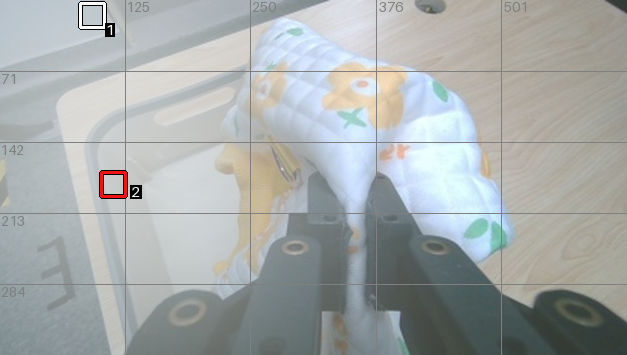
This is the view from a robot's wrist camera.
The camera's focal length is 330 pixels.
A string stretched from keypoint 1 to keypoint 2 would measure 125 cm.
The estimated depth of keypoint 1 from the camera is 118 cm.
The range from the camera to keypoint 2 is 28 cm.
